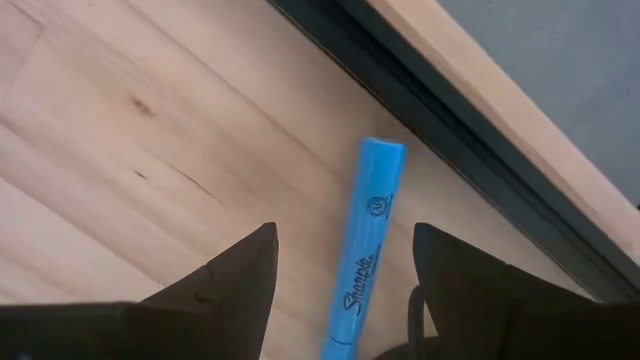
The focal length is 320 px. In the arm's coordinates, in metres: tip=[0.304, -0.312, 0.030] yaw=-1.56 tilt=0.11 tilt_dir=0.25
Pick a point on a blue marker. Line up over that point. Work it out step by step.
Blue marker: at (383, 154)
Where the gripper would land: (342, 201)
Error right in the picture ≈ 0.014 m
Error up in the picture ≈ 0.025 m
Picture right, in the arm's axes = (cos(yaw), sin(yaw)) = (cos(-1.56), sin(-1.56)) = (0.011, -1.000)
Picture up, in the arm's axes = (-sin(yaw), cos(yaw)) = (1.000, 0.011)
Move = error right * picture right + error up * picture up = 0.014 * (0.011, -1.000) + 0.025 * (1.000, 0.011) = (0.025, -0.014) m
New position = tip + move = (0.304, -0.312) + (0.025, -0.014) = (0.329, -0.326) m
Distance to move = sqrt(0.025^2 + (-0.014)^2) = 0.029 m
Already lined up (within 0.02 m)? 0.029 >= 0.02, so no
